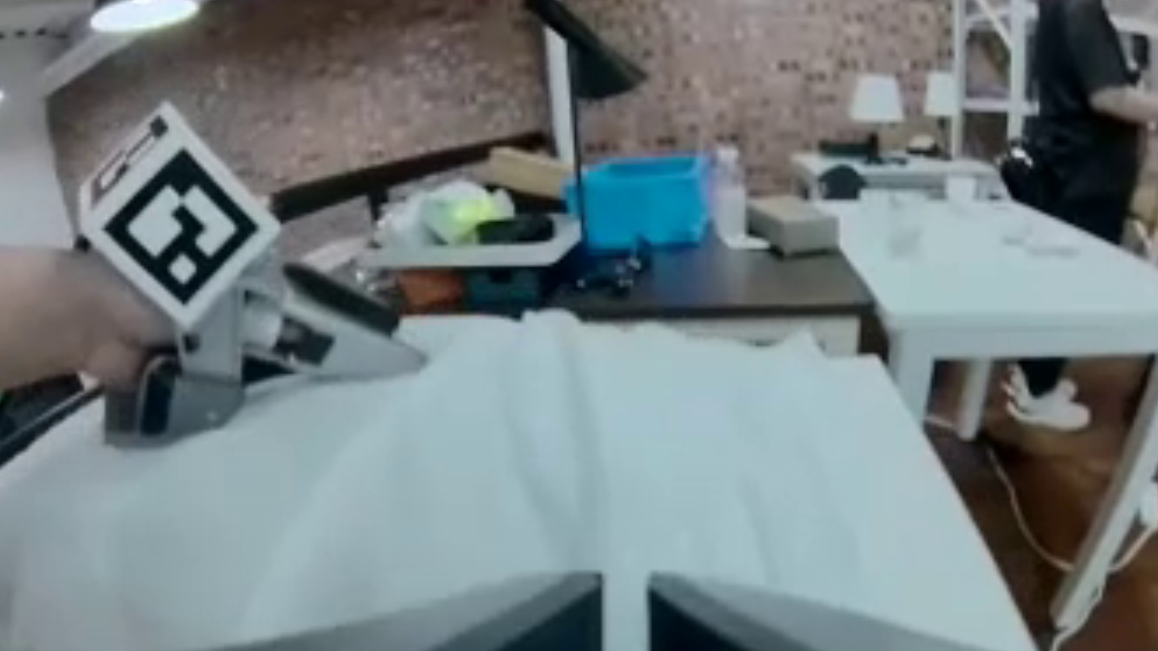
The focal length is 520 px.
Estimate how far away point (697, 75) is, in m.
2.65
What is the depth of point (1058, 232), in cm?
92.9
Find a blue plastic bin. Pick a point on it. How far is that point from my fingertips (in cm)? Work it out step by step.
Where the fingertips would meet: pixel (589, 569), depth ≈ 10.7 cm
Blue plastic bin: pixel (634, 201), depth ≈ 109.1 cm
Ahead = object depth - fingertip depth = 109.1 - 10.7 = 98.4 cm
Right of the fingertips ≈ 3.4 cm
Down from the fingertips ≈ -30.7 cm
Total distance = √(ahead² + right² + down²) = √(98.4² + 3.4² + (-30.7)²) = 103.1 cm
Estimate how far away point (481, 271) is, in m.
0.88
